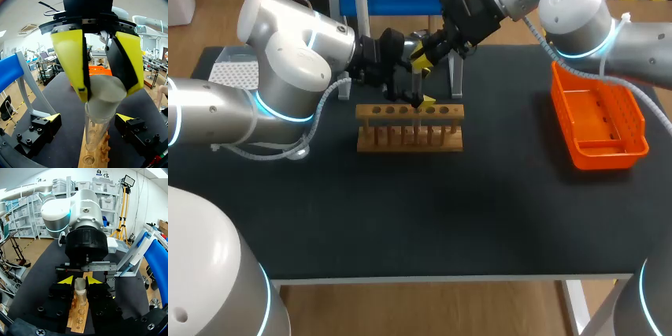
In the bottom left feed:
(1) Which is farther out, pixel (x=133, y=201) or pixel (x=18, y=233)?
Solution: pixel (x=18, y=233)
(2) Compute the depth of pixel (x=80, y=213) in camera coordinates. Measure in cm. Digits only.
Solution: 15.9
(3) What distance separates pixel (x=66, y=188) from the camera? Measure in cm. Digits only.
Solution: 118.5
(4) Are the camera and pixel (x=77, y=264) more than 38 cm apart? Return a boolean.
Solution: False
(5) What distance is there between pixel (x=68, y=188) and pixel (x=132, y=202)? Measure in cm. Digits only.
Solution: 185.8
